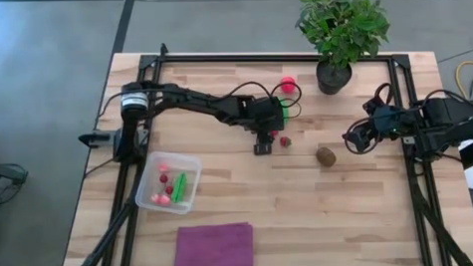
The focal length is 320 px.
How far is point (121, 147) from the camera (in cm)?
88.8
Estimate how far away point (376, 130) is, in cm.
81.1
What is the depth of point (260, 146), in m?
0.96
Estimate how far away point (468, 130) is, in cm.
83.7
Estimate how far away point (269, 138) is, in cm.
97.2
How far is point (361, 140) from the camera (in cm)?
78.1
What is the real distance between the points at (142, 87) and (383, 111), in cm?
56.1
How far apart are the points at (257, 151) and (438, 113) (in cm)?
50.2
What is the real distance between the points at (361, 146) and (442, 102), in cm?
20.7
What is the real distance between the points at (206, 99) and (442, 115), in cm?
54.4
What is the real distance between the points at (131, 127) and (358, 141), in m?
0.57
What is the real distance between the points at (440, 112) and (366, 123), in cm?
23.2
